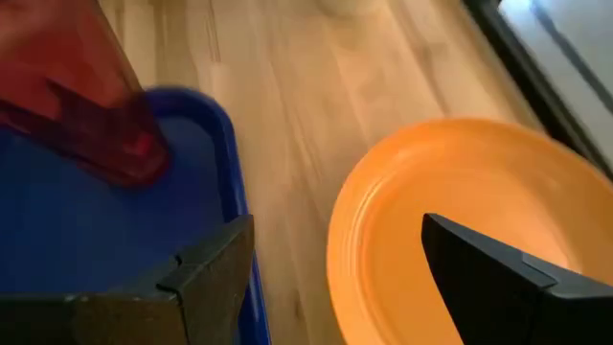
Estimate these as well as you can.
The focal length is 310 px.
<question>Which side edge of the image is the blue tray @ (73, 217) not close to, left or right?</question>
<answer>Right.</answer>
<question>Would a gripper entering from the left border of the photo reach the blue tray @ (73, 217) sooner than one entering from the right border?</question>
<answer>Yes.</answer>
